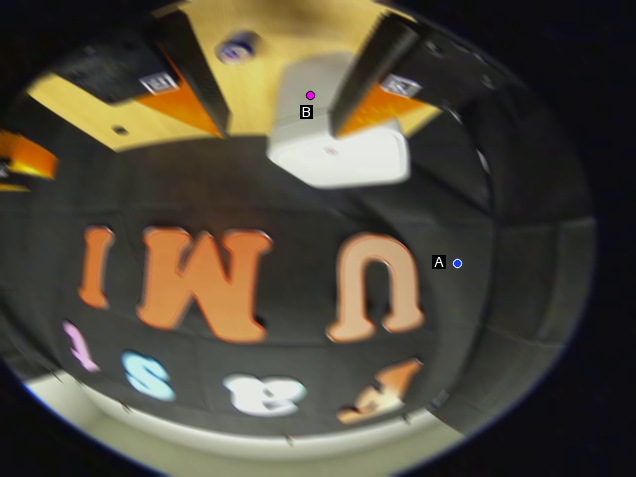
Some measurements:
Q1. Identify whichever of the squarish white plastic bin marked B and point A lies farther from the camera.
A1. point A

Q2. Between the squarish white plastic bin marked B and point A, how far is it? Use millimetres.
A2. about 649 millimeters

